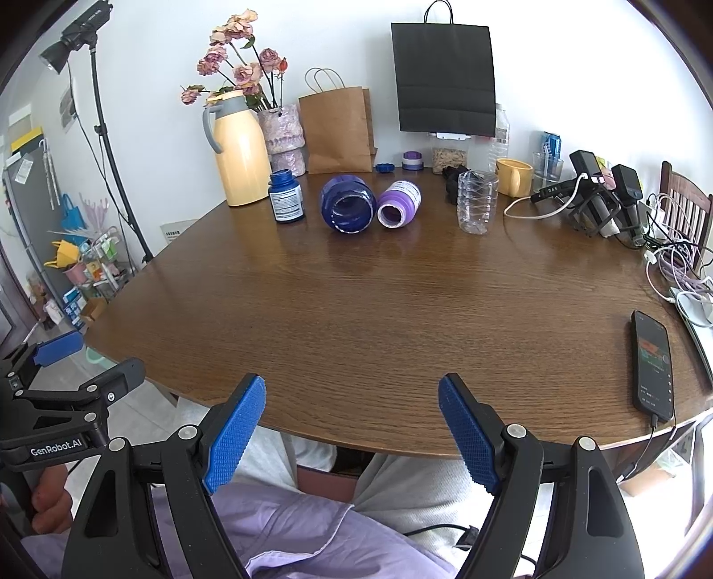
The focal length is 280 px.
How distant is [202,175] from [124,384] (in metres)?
1.127

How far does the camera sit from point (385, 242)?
403 mm

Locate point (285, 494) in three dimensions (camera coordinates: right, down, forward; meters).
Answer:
(-0.068, 0.194, 0.222)

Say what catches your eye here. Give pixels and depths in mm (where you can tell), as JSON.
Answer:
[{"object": "purple bottle", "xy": [400, 204], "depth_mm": 395}, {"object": "clear ribbed cup", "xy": [477, 201]}, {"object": "upright blue bottle", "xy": [286, 197], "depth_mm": 465}, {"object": "yellow thermos", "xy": [236, 147], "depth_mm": 543}, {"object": "phone", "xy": [653, 365]}, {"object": "large blue jar", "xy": [346, 209], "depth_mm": 388}]

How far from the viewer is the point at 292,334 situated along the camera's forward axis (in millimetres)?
282

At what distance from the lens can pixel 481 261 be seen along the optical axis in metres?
0.344

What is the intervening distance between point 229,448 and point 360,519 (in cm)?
19.2

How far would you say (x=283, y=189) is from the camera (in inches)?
18.02

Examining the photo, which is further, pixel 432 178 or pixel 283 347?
pixel 432 178

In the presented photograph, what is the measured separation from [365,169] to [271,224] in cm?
37.1

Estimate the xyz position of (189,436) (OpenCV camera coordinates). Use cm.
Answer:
(-4.9, 4.0, 6.4)

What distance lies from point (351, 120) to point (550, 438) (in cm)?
80.5

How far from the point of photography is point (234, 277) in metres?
0.381

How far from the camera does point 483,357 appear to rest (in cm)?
23.1

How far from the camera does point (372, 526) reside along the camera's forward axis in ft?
0.574

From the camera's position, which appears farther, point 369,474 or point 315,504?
point 369,474

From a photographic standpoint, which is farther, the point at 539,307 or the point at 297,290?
the point at 297,290

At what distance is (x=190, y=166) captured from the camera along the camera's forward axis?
3.021ft
